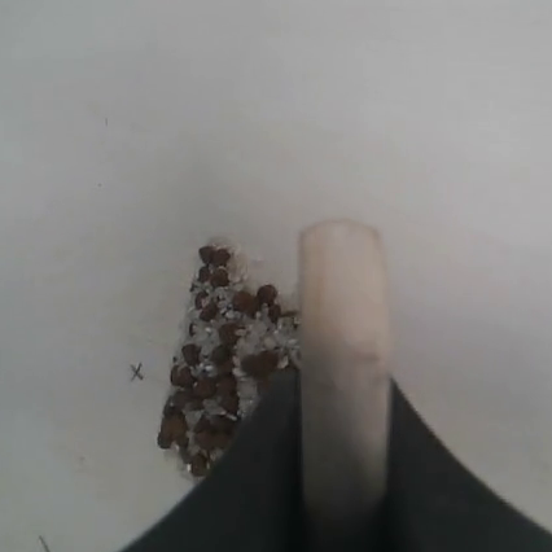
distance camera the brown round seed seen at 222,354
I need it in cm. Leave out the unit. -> 23.2
